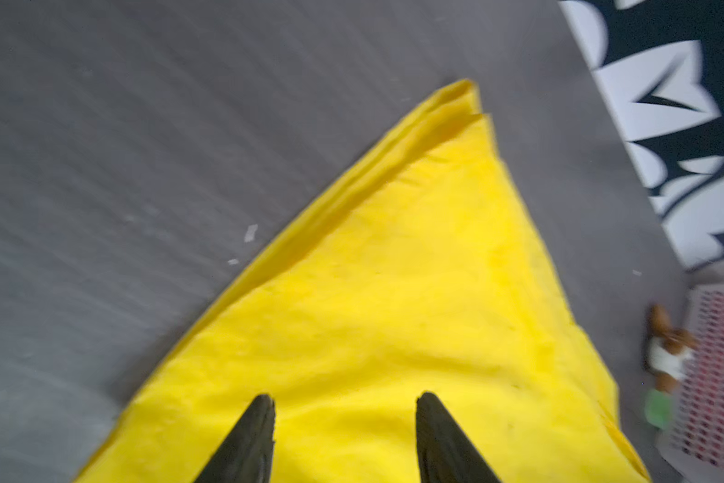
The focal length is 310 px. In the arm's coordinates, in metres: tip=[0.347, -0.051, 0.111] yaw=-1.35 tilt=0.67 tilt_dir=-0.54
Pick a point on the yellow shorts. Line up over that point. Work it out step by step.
Yellow shorts: pixel (415, 307)
Spot straight below the gripper: (257, 333)
Offset right in the picture: about 0.113 m
Offset up in the picture: about 0.004 m
Picture right, in the arm's axes = (cos(yaw), sin(yaw)) = (cos(-1.35), sin(-1.35)) = (0.219, -0.976)
Picture up, in the arm's axes = (-sin(yaw), cos(yaw)) = (0.976, 0.219)
Move = offset right * picture right + offset up * picture up = 0.113 * (0.219, -0.976) + 0.004 * (0.976, 0.219) = (0.029, -0.109) m
Target = tip + move = (0.347, -0.051) + (0.029, -0.109) = (0.376, -0.160) m
Length of the move = sqrt(0.029^2 + (-0.109)^2) = 0.113 m
Lined up to begin with (within 0.02 m)? 0.113 >= 0.02, so no
